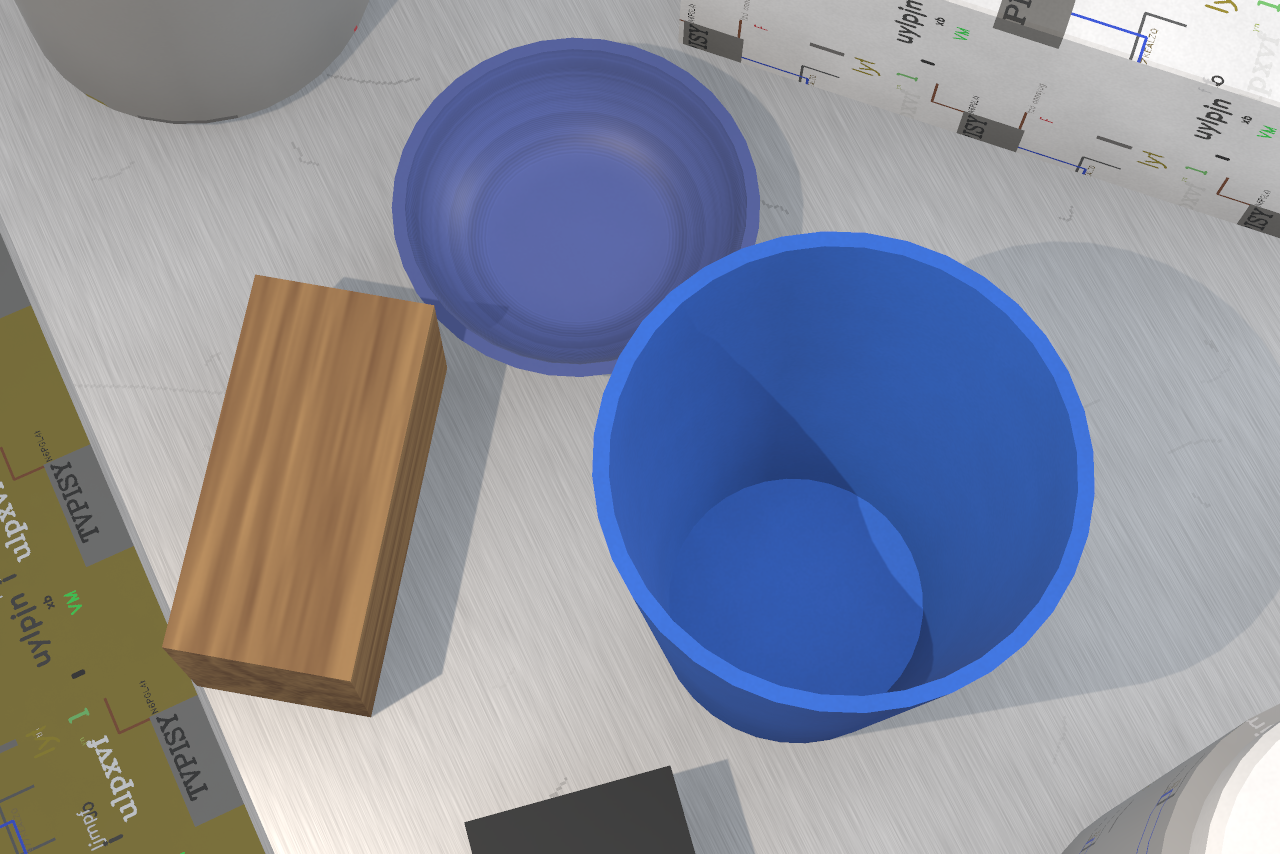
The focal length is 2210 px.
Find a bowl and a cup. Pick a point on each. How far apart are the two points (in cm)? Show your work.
Bowl: pixel (568, 199), depth ~ 52.7 cm
Cup: pixel (840, 481), depth ~ 50.3 cm
Difference in the image plane ~ 9.1 cm
Depth difference = 52.7 - 50.3 = 2.4 cm
Total distance = sqrt(difference in the image plane**2 + depth difference**2) = sqrt(9.1**2 + 2.4**2) = 9.4 cm
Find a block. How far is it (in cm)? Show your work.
Position in the image: (309, 497)
Edges: (263, 697), (351, 291)
Apparent size = sqrt((351 - 263)**2 + (697 - 291)**2) = 415 px
Actual size ~ 9.0 cm
Depth = focal length * actual size / apparent size = 2210 * 9.0 / 415 = 47.9 cm
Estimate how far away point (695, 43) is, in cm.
54.1
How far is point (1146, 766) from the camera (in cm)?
49.1
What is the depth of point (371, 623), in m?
0.468
